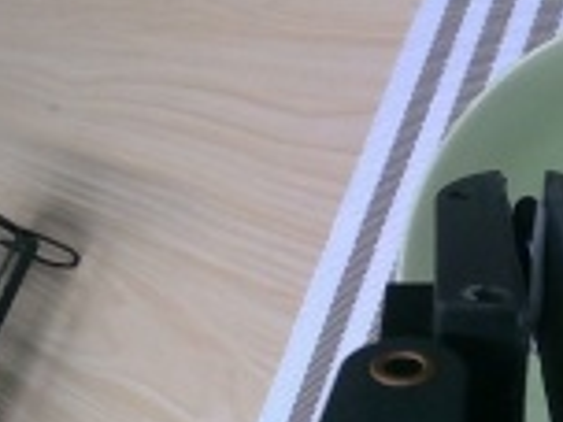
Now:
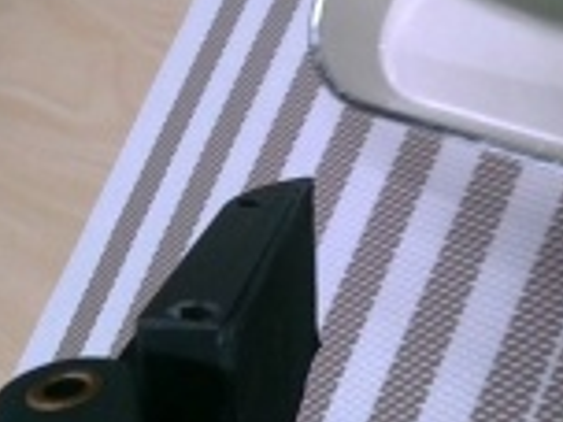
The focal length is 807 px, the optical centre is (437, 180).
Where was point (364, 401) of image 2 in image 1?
out of view
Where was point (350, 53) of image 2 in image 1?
out of view
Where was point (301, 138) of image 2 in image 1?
out of view
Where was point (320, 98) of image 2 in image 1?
out of view
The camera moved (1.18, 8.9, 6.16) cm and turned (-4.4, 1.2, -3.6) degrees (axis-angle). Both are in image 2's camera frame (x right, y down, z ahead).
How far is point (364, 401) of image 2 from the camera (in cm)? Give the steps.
In image 1: out of view, so can't triangulate
Depth ≈ 17.5 cm
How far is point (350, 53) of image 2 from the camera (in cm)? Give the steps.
In image 1: out of view, so can't triangulate
Depth ≈ 19.6 cm
